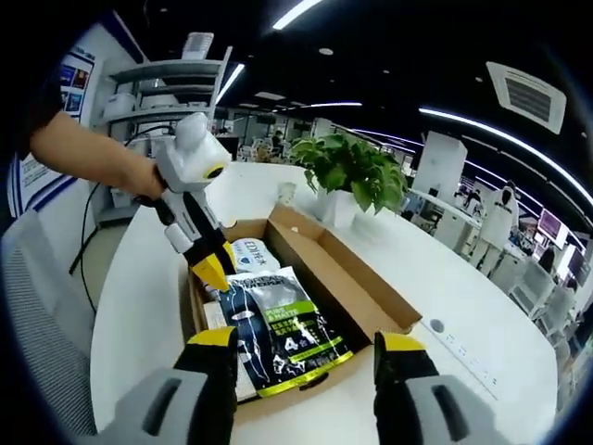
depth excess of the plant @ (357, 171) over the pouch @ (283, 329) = 33cm
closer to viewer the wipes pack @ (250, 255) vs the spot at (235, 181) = The wipes pack @ (250, 255)
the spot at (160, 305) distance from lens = 23cm
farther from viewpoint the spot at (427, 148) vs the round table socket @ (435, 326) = The spot at (427, 148)
